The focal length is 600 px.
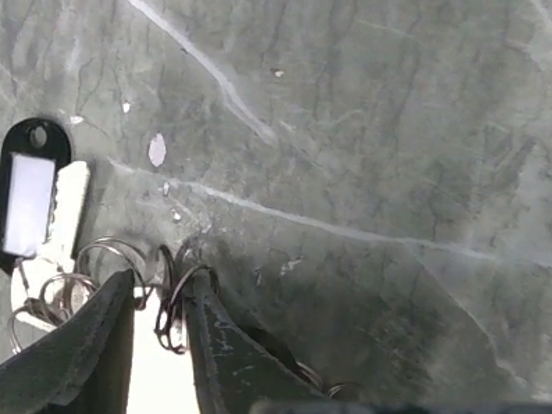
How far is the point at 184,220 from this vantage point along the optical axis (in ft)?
0.510

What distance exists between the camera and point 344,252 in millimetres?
142

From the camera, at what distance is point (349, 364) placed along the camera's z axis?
0.143 metres

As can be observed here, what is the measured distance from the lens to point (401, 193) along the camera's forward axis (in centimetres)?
13.7

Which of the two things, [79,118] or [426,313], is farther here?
[79,118]

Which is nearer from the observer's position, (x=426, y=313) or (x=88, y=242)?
(x=426, y=313)

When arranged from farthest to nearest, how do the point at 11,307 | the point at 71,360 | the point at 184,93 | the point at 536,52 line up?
the point at 11,307 → the point at 184,93 → the point at 536,52 → the point at 71,360

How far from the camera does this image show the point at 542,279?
0.129 metres

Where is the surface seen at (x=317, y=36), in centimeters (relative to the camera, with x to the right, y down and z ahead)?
(0.9, -3.9, 14.2)

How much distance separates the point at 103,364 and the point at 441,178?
3.21 inches

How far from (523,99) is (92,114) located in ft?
0.350

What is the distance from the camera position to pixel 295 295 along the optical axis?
0.480ft

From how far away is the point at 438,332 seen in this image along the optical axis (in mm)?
136

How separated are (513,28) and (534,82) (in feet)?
0.038

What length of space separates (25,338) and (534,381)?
0.138 m

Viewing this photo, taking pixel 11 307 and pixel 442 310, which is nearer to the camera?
pixel 442 310

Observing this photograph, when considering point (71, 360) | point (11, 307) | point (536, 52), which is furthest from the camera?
point (11, 307)

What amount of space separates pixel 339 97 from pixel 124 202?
0.064m

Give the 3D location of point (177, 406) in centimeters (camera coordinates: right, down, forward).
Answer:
(-2.7, 5.3, 15.8)

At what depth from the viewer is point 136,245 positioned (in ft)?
0.527

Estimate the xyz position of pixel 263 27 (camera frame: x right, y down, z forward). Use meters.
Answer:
(-0.003, -0.043, 0.146)

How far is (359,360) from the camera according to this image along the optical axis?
14.2 centimetres
